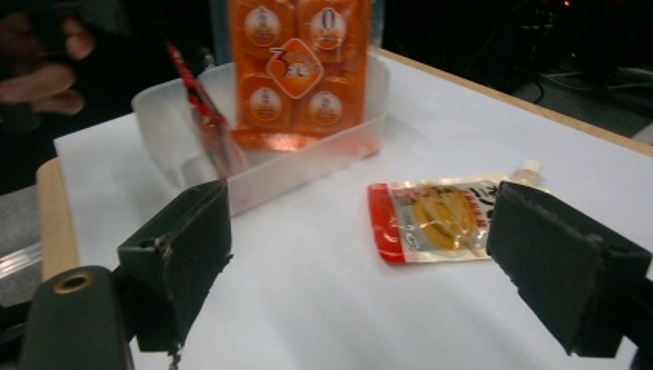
Input: For this image, determine the depth of the orange pack at (299, 70).
Output: It's roughly 35.4 centimetres from the lens.
Input: For this image, determine the depth of the pouch at (439, 221).
Output: It's roughly 27.4 centimetres from the lens.
Input: For this image, determine the depth of the spot at (22, 170).
Output: It's roughly 121.8 centimetres from the lens.
